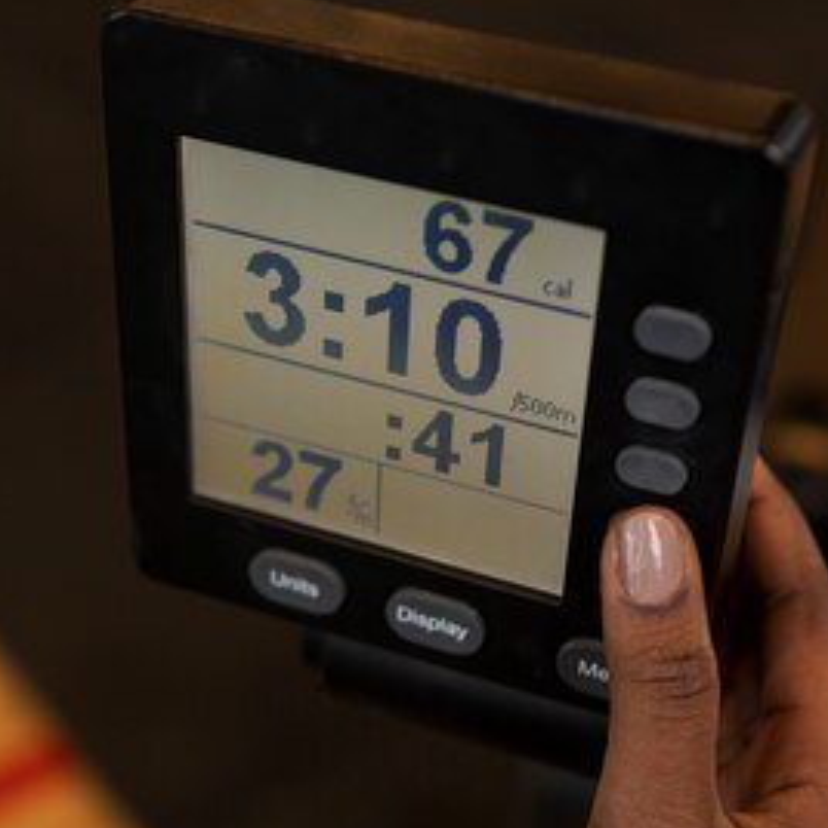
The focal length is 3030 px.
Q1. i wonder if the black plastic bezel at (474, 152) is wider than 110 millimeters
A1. yes

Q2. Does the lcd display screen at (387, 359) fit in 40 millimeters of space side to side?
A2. no

